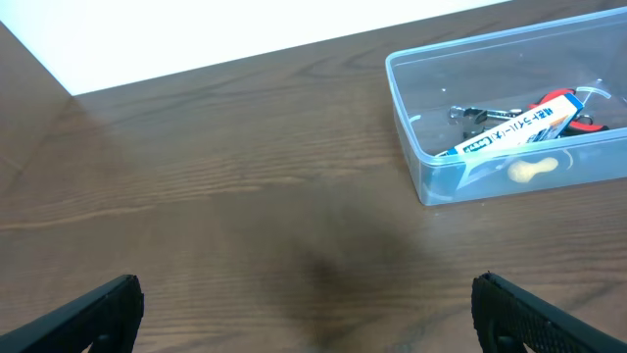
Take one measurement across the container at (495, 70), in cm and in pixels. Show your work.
Physical span ~ 19.7 cm
Edges: (505, 30), (532, 190)
Apparent span = sqrt((532 - 505)**2 + (190 - 30)**2) = 162 px
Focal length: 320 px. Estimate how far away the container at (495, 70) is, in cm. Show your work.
Depth = focal length * physical span / apparent span = 320 * 19.7 / 162 = 38.9 cm
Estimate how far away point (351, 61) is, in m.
0.58
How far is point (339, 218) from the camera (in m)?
0.39
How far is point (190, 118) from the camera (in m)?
0.57
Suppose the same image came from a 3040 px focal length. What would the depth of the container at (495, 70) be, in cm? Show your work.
Depth = focal length * physical span / apparent span = 3040 * 19.7 / 162 = 369.7 cm
